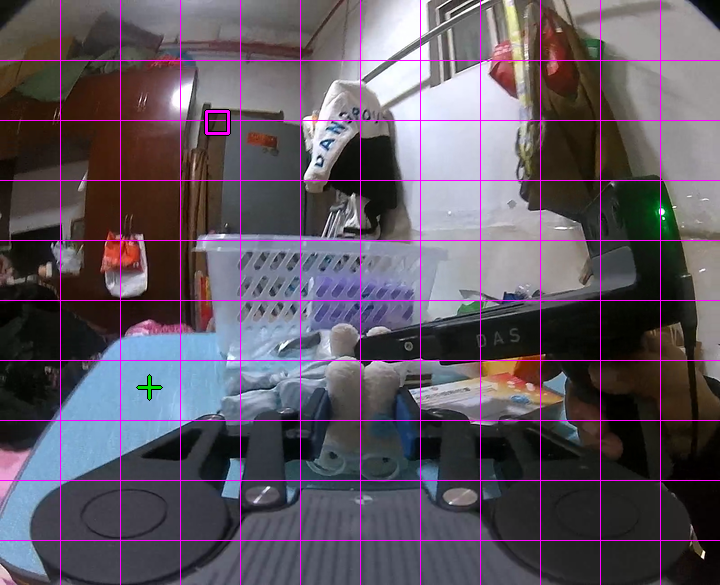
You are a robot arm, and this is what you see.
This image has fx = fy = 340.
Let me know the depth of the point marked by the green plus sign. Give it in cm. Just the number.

25.5

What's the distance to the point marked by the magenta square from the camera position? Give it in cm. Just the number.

243.4

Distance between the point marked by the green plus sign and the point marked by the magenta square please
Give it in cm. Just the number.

305.0

